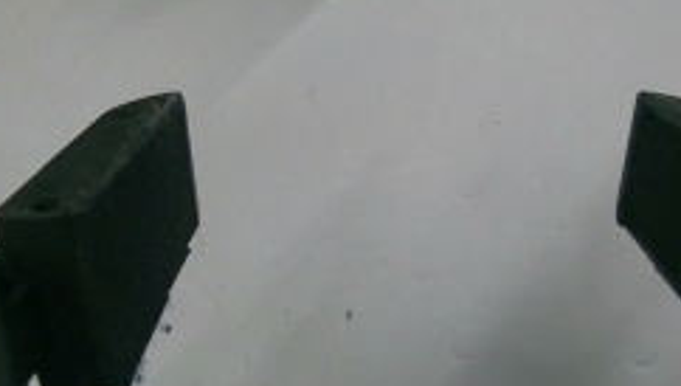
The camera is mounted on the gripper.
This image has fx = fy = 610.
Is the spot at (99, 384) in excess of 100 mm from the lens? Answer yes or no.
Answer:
No
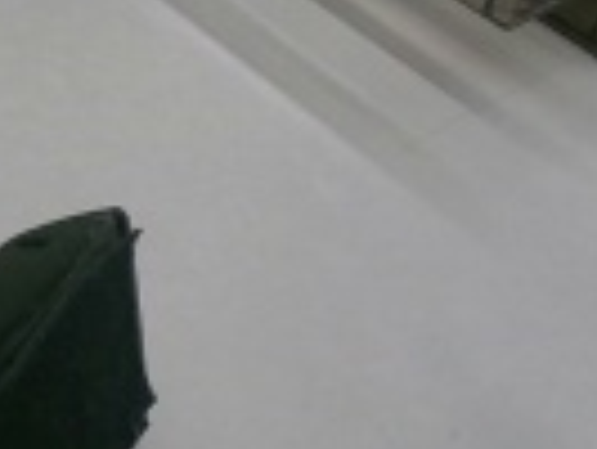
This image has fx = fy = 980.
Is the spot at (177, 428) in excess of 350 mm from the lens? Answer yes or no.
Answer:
No
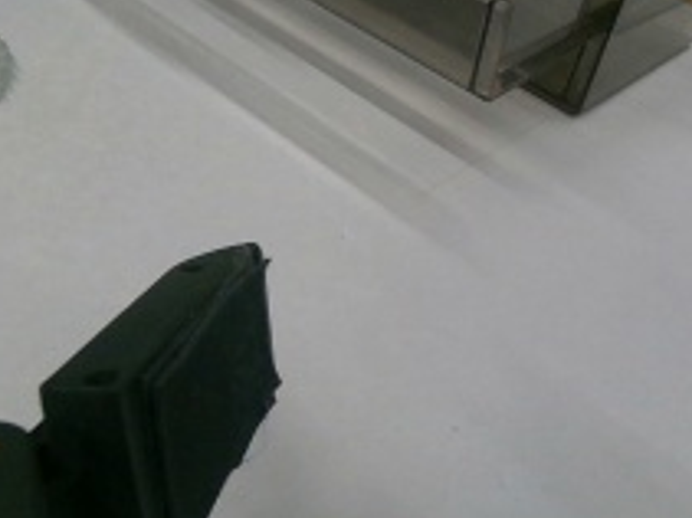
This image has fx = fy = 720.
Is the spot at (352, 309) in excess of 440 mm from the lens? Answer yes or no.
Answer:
No
